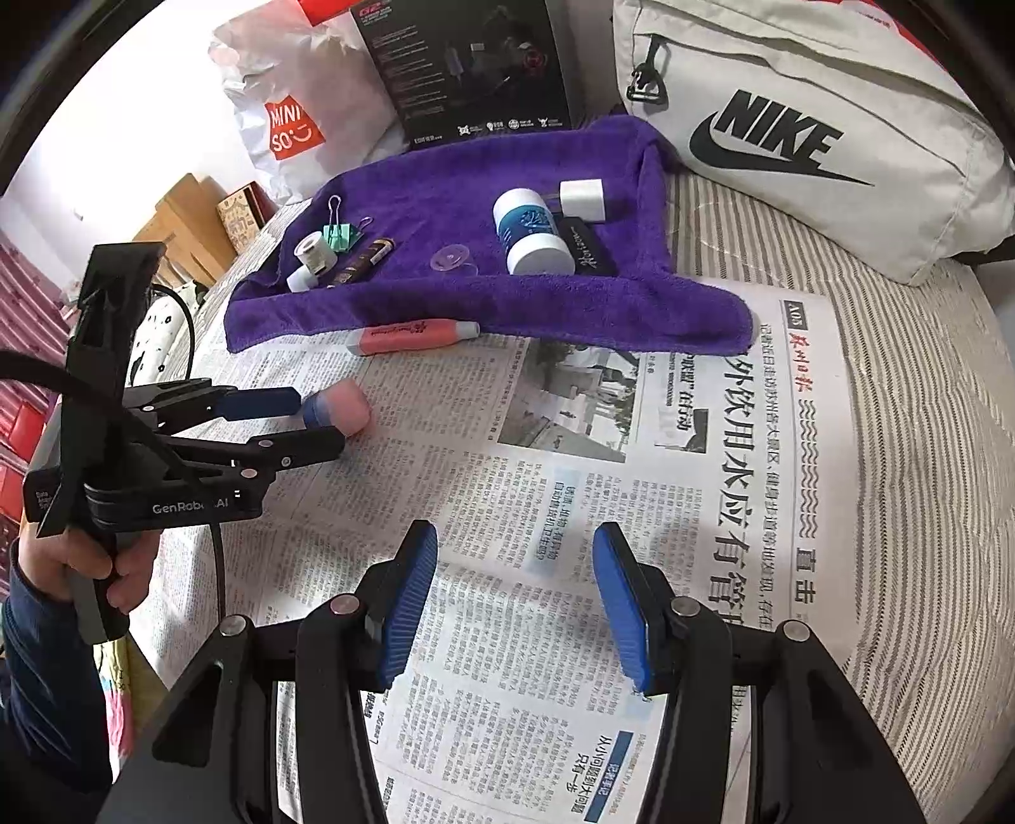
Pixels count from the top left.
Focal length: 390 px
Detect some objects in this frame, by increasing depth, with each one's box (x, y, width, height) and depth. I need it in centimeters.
- newspaper: [133, 281, 725, 543], 14.9 cm
- white cap: [507, 233, 68, 42], 18.8 cm
- white bottle: [493, 188, 82, 87], 19.5 cm
- white cap: [455, 321, 25, 19], 21.2 cm
- white cap: [560, 179, 46, 43], 22.0 cm
- purple towel: [225, 115, 527, 239], 22.6 cm
- brown tube: [334, 238, 61, 47], 26.0 cm
- white cap: [286, 265, 32, 28], 26.8 cm
- green binder clip: [322, 223, 32, 30], 29.0 cm

